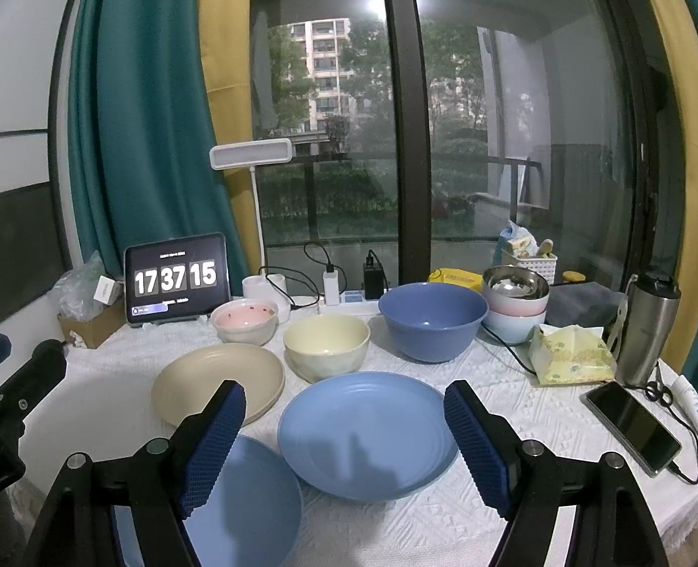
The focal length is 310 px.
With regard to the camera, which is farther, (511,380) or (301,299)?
(301,299)

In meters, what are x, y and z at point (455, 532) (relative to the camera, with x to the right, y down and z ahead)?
(0.093, 0.213, 0.194)

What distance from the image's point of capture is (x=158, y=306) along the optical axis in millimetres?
581

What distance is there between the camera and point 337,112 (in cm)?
68.3

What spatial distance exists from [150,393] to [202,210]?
15.94 inches

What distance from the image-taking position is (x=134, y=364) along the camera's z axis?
0.45 m

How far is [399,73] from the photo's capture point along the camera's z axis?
59.5 centimetres

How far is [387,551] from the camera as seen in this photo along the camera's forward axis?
18.6 cm

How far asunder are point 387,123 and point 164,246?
1.966 feet

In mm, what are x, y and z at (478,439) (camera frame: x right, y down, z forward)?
(38, 44, 76)

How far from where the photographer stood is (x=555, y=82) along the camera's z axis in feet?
2.02

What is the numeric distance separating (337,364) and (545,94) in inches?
35.14

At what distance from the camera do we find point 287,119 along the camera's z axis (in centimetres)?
68.1

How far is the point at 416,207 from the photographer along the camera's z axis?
2.317ft

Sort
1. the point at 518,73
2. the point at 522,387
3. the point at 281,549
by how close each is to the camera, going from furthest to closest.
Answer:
the point at 518,73 > the point at 522,387 > the point at 281,549

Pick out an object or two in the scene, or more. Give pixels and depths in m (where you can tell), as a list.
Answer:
- white textured tablecloth (526, 424): 0.303 m
- steel bowl (516, 297)

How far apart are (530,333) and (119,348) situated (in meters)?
0.75

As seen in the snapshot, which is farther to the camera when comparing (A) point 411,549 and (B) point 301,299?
(B) point 301,299
